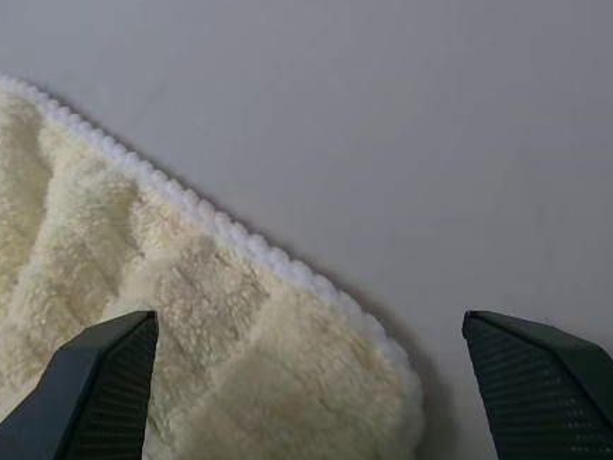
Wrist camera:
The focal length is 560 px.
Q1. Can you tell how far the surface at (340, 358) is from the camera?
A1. 119 mm

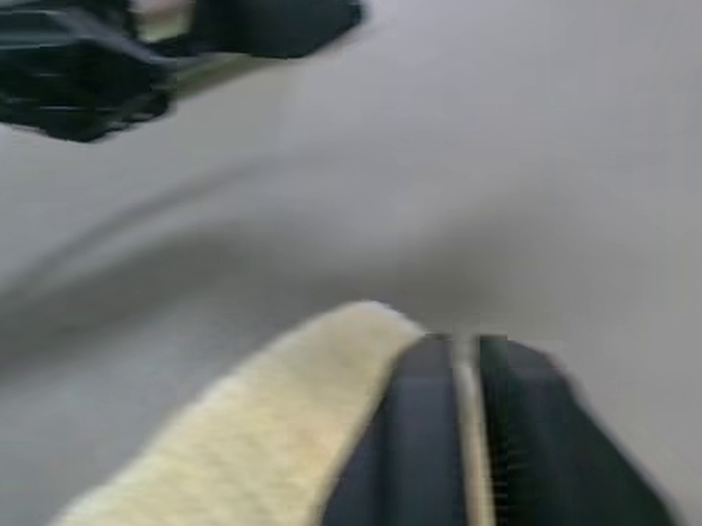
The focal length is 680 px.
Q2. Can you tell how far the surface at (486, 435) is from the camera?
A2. 78 mm

